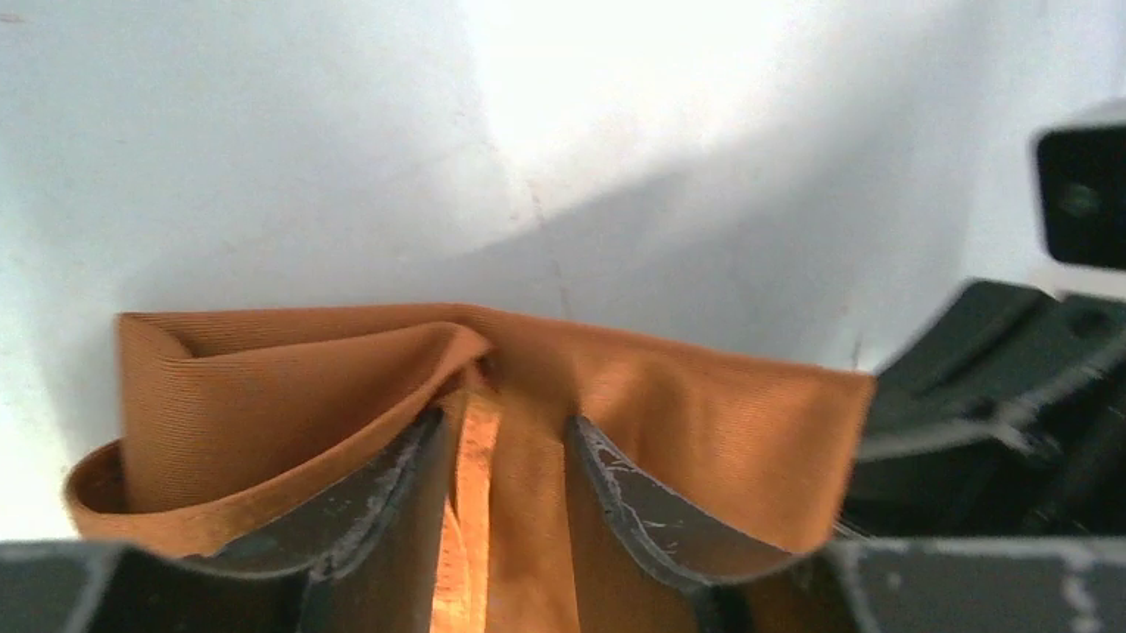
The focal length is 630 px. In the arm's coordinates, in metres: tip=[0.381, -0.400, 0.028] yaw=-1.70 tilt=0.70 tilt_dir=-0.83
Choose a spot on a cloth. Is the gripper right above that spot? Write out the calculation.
Cloth: pixel (270, 395)
Going straight down, the gripper lands at: (496, 427)
Gap right in the picture ≈ -0.049 m
Gap up in the picture ≈ 0.019 m
Picture right, in the arm's axes = (cos(yaw), sin(yaw)) = (cos(-1.70), sin(-1.70)) = (-0.129, -0.992)
Picture up, in the arm's axes = (-sin(yaw), cos(yaw)) = (0.992, -0.129)
Move = gap right × picture right + gap up × picture up = -0.049 × (-0.129, -0.992) + 0.019 × (0.992, -0.129) = (0.025, 0.046) m
Target = tip + move = (0.381, -0.400) + (0.025, 0.046) = (0.406, -0.354) m
Distance to move = √(0.025² + 0.046²) = 0.052 m
Lined up (within 0.02 m)? 0.052 ≥ 0.02, so no
